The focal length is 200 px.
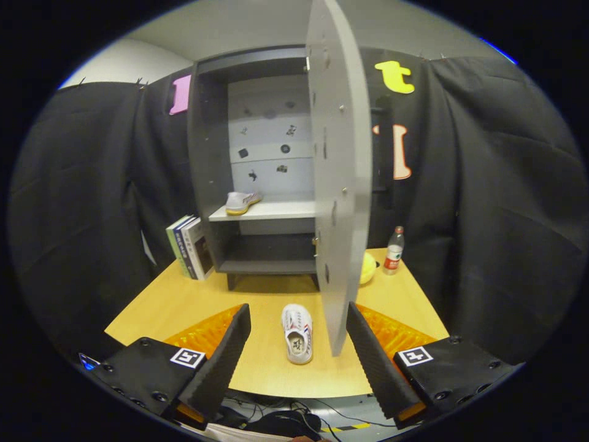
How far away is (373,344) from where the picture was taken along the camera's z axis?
0.08 meters

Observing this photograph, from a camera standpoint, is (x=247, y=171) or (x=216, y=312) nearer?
(x=216, y=312)

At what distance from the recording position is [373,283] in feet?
2.18

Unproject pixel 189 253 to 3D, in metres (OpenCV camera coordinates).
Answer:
(-0.406, 0.138, 0.695)

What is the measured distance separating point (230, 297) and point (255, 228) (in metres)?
0.36

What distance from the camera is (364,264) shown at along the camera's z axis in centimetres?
68.2

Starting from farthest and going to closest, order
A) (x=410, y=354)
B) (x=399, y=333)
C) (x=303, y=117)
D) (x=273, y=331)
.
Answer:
(x=303, y=117), (x=273, y=331), (x=399, y=333), (x=410, y=354)

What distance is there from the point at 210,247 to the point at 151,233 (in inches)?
24.14

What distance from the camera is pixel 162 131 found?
0.76 metres

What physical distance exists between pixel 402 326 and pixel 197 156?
60.4cm

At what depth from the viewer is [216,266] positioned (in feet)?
2.01

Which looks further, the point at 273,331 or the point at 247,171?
the point at 247,171

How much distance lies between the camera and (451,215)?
760 millimetres

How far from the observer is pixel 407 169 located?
2.595 feet

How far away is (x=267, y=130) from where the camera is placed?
71.8 cm

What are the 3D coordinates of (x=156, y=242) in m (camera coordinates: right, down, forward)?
(-0.771, 0.125, 0.922)

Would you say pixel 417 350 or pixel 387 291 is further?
pixel 387 291

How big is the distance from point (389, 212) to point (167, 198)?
1.10 m

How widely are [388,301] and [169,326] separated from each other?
2.416 feet

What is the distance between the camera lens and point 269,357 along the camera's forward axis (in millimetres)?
396

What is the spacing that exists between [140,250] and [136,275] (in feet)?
0.52

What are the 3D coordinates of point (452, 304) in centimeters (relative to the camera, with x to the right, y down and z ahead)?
(78.5, 47.0, 68.2)

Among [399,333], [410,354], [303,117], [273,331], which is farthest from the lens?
[303,117]
